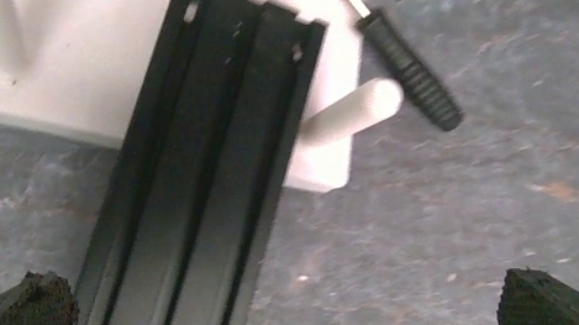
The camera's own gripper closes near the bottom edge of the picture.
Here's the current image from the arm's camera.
hand lateral shift for the white peg block seen at (377, 100) (centimeters; count right as positive):
+2.7
the screwdriver seen at (424, 89) depth along approach from the jaw tips (centimeters):
16.2
Camera frame vertical offset sign from the tool axis for the white peg block seen at (377, 100):
up
hand lateral shift for the screwdriver seen at (424, 89) (centimeters; positive means right):
+6.5
